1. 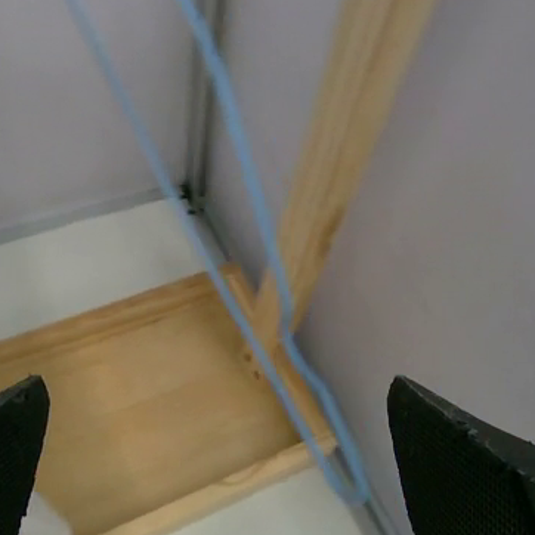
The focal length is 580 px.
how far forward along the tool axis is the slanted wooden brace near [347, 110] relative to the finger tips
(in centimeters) roughly 21.4 cm
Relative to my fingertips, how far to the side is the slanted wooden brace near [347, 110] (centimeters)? right: 7.2 cm
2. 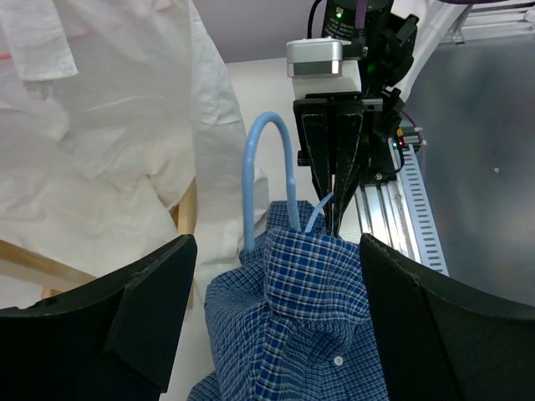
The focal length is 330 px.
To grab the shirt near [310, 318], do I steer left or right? right
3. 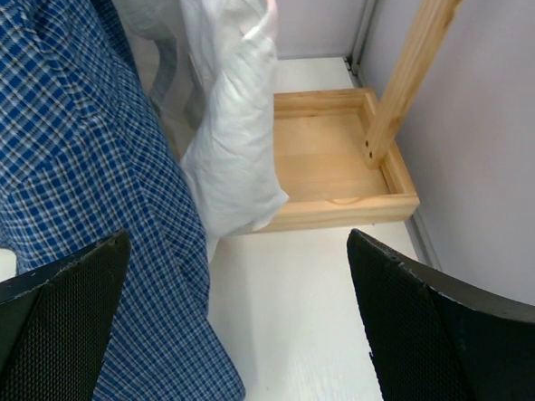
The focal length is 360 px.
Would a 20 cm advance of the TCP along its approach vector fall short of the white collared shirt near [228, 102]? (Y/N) N
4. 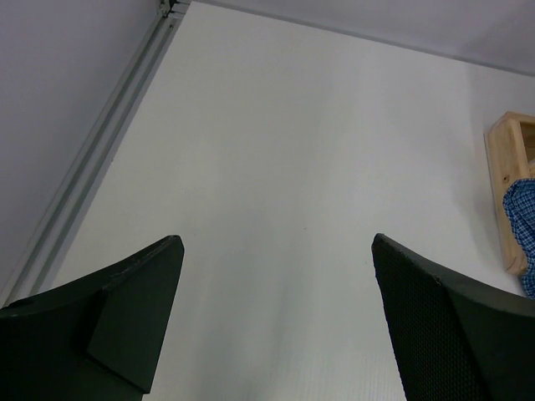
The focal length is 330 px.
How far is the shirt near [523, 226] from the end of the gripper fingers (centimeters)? roughly 37.9 cm
